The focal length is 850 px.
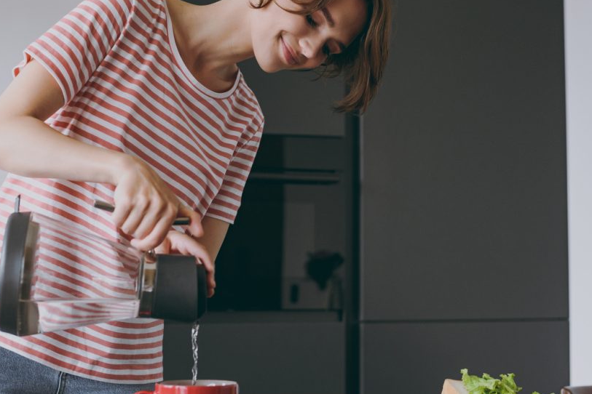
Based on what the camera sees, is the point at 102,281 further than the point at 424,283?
No

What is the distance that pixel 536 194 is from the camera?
10.3 feet

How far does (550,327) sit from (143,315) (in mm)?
2446

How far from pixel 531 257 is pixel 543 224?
0.13 m

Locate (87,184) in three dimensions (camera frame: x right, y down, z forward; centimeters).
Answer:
(-28, -2, 114)

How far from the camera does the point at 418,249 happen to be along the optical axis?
2.98 m

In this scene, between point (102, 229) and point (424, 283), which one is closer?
point (102, 229)

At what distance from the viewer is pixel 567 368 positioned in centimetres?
313

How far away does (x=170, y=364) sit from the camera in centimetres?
273

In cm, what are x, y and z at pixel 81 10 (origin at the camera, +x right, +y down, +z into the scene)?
(-29, -25, 114)

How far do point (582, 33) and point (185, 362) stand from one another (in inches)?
73.1

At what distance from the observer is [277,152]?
114 inches

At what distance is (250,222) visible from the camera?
286cm

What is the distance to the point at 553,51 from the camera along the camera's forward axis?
320 centimetres

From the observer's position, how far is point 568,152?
10.4ft

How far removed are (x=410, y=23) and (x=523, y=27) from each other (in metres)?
0.46

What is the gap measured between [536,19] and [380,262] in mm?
1113

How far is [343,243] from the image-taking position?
2929 millimetres

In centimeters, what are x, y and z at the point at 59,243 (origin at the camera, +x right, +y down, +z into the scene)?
(-26, 5, 94)

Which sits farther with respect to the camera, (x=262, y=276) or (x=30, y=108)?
(x=262, y=276)

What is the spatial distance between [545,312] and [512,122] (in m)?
0.71
